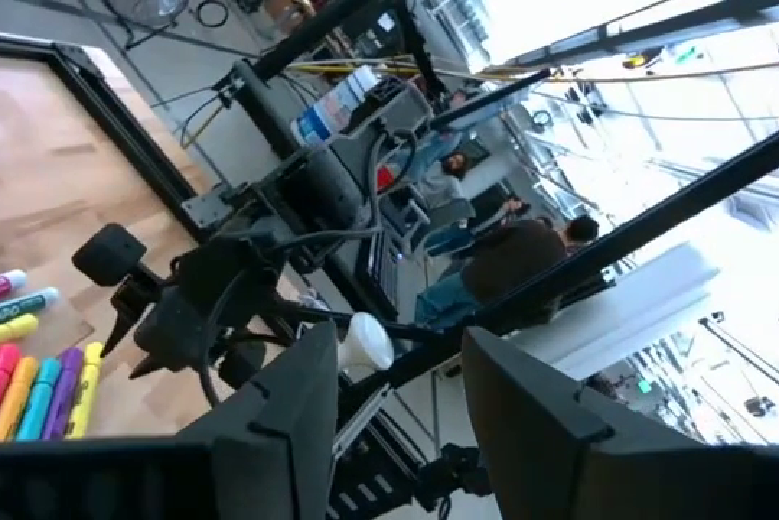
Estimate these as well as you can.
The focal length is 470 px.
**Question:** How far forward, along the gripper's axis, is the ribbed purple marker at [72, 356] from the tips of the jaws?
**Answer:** Close to 28.9 cm.

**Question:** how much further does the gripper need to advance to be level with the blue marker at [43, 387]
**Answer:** That'd be 24.3 cm.

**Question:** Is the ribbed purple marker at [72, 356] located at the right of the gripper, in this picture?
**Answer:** nope

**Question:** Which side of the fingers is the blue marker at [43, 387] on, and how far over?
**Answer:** 28.8 cm to the left to line up with the blue marker at [43, 387].

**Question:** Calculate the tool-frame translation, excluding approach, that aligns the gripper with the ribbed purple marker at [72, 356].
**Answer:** To center the ribbed purple marker at [72, 356] on the tool axis, the gripper moves 28.9 cm to the left and 17.8 cm down.

